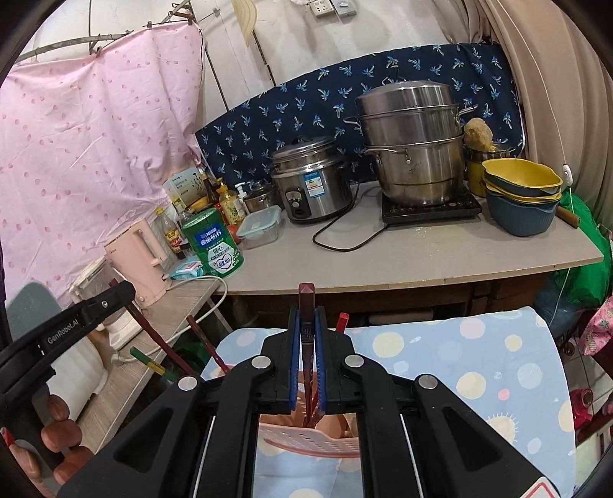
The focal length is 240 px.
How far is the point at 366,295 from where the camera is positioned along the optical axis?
1.978ft

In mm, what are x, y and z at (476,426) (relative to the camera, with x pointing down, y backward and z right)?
(48, -41, 47)

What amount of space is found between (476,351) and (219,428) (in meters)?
0.39

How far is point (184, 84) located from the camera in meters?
0.81

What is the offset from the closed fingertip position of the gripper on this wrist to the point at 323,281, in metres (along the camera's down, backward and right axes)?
(0.017, -0.399, 0.032)

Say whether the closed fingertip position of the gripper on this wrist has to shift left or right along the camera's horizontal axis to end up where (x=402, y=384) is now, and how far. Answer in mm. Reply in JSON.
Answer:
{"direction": "right", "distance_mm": 31}

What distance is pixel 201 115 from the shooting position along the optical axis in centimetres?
102.8

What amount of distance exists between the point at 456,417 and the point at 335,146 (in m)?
0.78

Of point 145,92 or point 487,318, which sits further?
point 145,92

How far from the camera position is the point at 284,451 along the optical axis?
10.21 inches

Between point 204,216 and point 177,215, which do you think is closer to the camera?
point 204,216

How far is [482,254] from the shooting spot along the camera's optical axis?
1.369ft

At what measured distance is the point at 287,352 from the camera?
8.6 centimetres

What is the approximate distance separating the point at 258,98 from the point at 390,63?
0.56 meters

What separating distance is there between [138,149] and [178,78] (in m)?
0.41

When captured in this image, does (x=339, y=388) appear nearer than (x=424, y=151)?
Yes

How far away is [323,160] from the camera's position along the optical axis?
2.282 ft

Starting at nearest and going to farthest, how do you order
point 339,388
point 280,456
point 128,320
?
1. point 339,388
2. point 280,456
3. point 128,320

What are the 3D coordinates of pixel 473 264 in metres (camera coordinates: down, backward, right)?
(0.014, -0.406, 0.342)

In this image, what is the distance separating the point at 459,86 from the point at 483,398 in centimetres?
96.7

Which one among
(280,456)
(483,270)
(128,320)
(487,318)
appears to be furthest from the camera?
(128,320)

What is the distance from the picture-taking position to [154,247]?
24.12 inches

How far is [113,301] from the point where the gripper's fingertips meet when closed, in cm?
15.0

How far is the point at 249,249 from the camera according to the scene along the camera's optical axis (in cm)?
79.2

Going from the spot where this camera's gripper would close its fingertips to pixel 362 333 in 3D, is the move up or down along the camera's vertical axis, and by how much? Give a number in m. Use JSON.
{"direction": "down", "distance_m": 0.103}

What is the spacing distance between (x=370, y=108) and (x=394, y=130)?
0.09 metres

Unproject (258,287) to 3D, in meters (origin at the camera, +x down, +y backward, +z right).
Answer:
(0.076, -0.587, -0.125)
